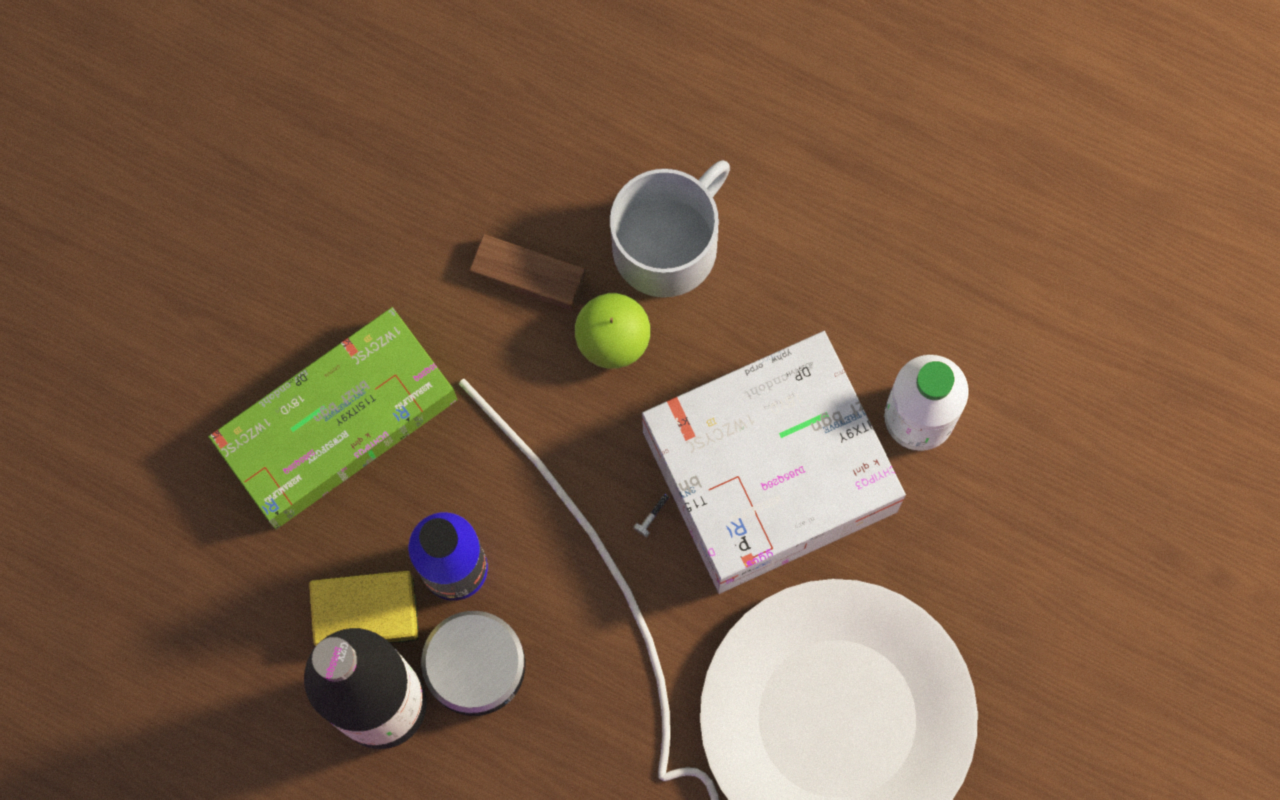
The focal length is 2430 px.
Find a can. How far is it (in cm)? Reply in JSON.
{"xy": [473, 663], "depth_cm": 201.4}
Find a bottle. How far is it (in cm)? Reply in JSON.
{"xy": [925, 402], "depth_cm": 197.9}
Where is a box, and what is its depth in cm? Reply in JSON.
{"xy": [772, 461], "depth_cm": 200.6}
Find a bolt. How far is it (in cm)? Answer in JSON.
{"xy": [650, 517], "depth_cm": 206.6}
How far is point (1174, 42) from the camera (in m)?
2.170
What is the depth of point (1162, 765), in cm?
202.2
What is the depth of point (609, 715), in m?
2.038
